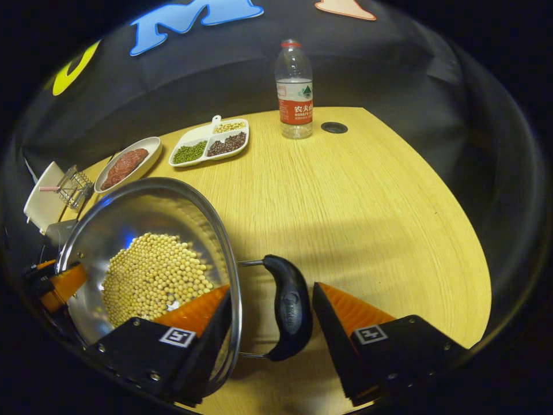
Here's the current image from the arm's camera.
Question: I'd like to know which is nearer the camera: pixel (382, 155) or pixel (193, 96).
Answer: I'd say pixel (382, 155).

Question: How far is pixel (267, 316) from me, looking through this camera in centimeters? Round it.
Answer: Approximately 14 cm.

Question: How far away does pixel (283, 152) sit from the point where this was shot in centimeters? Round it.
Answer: Somewhere near 30 cm.

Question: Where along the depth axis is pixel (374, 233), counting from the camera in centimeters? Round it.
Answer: 18 cm from the camera.

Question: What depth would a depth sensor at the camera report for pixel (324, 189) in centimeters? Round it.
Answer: 23 cm or so.

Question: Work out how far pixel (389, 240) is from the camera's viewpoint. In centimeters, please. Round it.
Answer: Pixel (389, 240) sits about 17 cm away.

